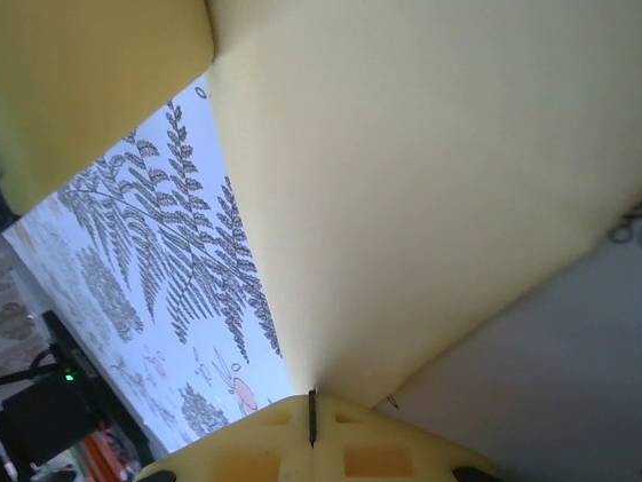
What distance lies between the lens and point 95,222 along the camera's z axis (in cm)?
16.9

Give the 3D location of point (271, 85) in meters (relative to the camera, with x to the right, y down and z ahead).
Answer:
(-0.007, -0.023, 0.066)

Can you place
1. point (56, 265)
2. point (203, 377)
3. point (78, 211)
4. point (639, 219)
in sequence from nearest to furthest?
1. point (639, 219)
2. point (203, 377)
3. point (78, 211)
4. point (56, 265)

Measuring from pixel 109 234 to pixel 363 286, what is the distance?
12.6cm

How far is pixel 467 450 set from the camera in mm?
67

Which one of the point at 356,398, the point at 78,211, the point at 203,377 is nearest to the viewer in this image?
the point at 356,398

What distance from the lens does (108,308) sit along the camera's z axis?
0.724 feet

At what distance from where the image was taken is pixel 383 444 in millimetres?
70

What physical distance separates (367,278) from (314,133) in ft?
0.075

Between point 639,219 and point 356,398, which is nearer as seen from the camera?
point 639,219

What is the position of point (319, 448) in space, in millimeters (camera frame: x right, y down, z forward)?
(0, 32, 68)

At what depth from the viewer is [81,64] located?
4.9 cm

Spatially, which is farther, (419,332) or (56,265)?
(56,265)

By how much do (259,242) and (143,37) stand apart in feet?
0.135

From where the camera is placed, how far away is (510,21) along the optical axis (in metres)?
0.040

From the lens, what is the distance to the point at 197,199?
9.8cm

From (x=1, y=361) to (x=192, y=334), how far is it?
26.45 inches

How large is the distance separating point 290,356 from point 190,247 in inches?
1.50

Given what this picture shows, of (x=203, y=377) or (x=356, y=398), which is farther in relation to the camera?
(x=203, y=377)

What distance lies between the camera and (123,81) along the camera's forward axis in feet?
0.179

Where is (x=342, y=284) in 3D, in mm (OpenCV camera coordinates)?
(3, 7, 73)

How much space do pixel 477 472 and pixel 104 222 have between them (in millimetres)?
146

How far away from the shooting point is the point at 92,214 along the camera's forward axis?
0.553 feet
